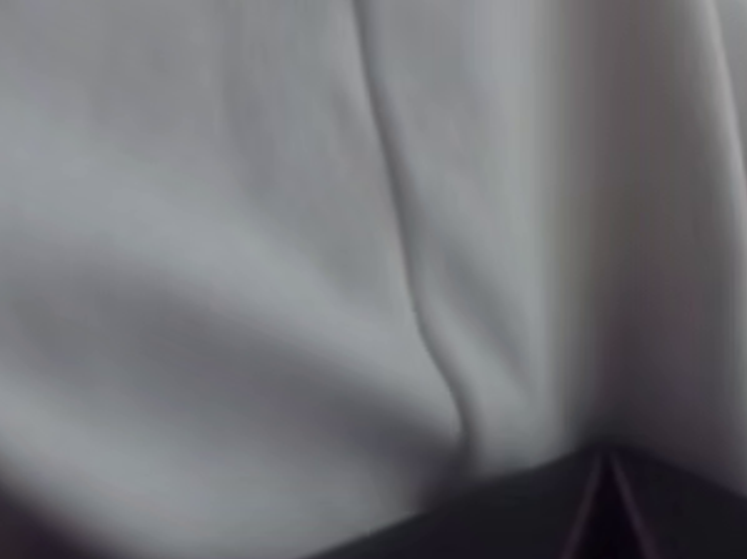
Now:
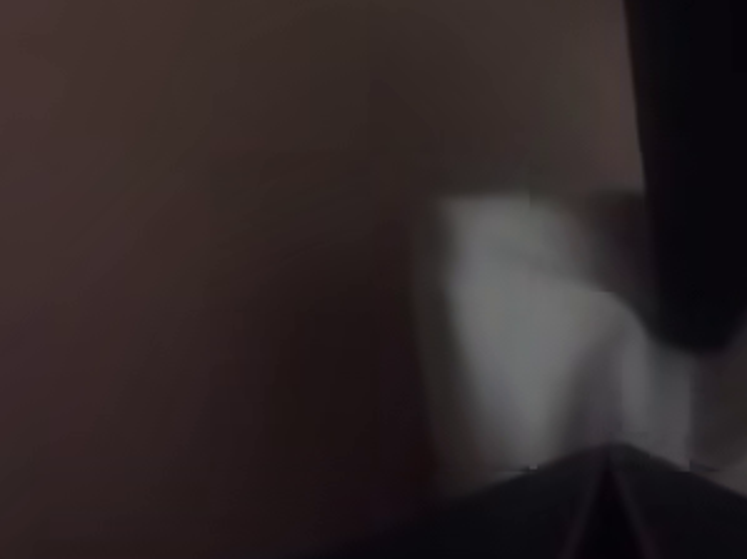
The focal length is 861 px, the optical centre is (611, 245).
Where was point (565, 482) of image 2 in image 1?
on the gripper
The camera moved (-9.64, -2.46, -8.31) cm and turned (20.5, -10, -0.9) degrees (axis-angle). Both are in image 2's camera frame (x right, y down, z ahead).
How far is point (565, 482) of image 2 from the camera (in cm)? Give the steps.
Match in image 1: it moves with the camera, so can't triangulate
Depth ≈ 8.3 cm
